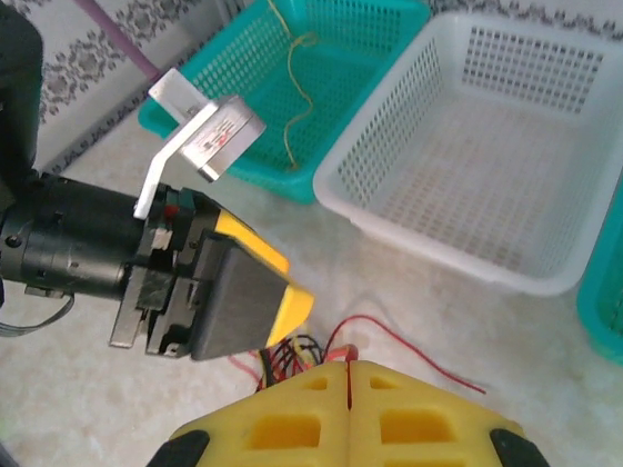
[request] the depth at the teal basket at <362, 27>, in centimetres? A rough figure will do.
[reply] 67 centimetres
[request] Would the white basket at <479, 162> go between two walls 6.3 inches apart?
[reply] no
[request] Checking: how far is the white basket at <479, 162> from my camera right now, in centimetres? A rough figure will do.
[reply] 56 centimetres
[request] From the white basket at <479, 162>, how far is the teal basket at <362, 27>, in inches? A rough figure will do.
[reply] 11 inches
